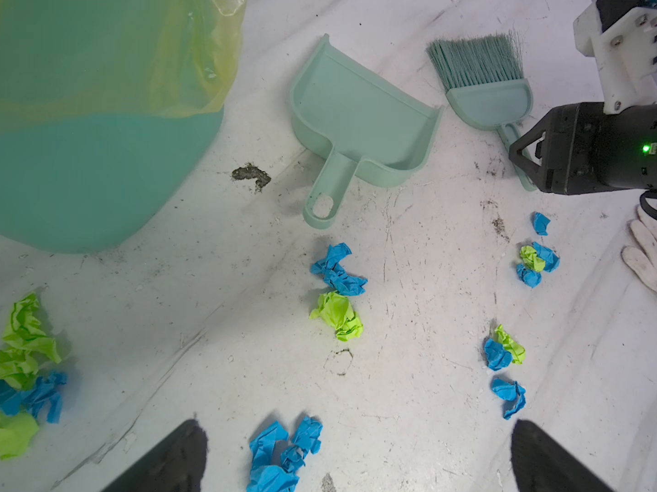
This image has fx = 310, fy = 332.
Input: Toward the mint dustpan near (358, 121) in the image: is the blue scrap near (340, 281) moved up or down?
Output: up
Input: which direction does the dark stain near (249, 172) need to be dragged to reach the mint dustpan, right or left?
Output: right
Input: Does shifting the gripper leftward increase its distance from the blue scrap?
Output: No.
